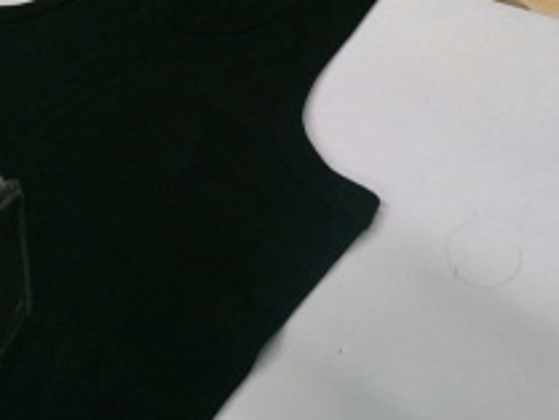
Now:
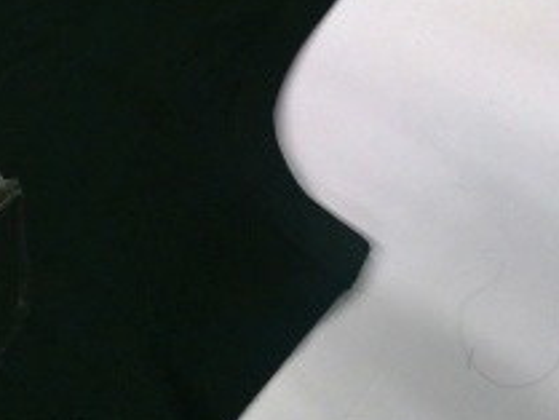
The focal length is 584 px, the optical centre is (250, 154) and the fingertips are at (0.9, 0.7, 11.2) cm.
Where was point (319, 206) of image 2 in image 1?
[340, 176]
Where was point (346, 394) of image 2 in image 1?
[368, 298]
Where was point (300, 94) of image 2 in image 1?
[321, 106]
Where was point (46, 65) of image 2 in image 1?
[119, 86]
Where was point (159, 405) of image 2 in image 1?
[228, 308]
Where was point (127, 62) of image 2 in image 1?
[184, 84]
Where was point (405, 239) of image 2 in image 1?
[404, 197]
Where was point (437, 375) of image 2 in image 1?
[433, 282]
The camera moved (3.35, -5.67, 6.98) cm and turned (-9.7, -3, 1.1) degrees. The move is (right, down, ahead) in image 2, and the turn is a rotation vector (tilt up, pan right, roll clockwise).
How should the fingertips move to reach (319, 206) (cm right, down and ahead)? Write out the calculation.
Match in image 1: (340, 176)
Lens distortion: small
Corrected for the turn = (340, 176) rotated by (9.7, 3, -1.1) degrees = (372, 74)
Shift in y = 74 − 206 = -132 px
Pixels from centre = 74 − 154 = -80 px
Depth = (focal length × move down − pixels from centre × move ahead) / shift = (584 × (-5.67) − (-80) × 6.98) / (-132) = (-3311.28 − (-558.4)) / (-132) = -2752.88 / (-132) = 20.9 cm
Right of the camera = (x − centre x) × depth / focal length = (319 − 250) × 20.9 / 584 = 2.5 cm
Down from the camera = (y − centre y) × depth / focal length = (206 − 154) × 20.9 / 584 = 1.9 cm
Offset = (right, down, depth) − fingertips = (2.5, 1.9, 20.9) − (0.9, 0.7, 11.2) = (1.6, 1.2, 9.7) cm
If I closed now, would that point be between the fingertips? no
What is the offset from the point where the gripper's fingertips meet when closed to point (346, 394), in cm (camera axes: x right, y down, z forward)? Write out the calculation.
Match in image 1: (368, 298)
Lens distortion: small
Corrected for the turn = (368, 298) rotated by (9.7, 3, -1.1) degrees = (398, 195)
Shift in y = 195 − 394 = -199 px
Pixels from centre = 195 − 154 = 41 px
Depth = (focal length × move down − pixels from centre × move ahead) / shift = (584 × (-5.67) − 41 × 6.98) / (-199) = (-3311.28 − 286.18) / (-199) = -3597.46 / (-199) = 18.1 cm
Right of the camera = (x − centre x) × depth / focal length = (346 − 250) × 18.1 / 584 = 3.0 cm
Down from the camera = (y − centre y) × depth / focal length = (394 − 154) × 18.1 / 584 = 7.4 cm
Offset = (right, down, depth) − fingertips = (3.0, 7.4, 18.1) − (0.9, 0.7, 11.2) = (2.1, 6.7, 6.9) cm
If I closed now, would that point be between the fingertips? no
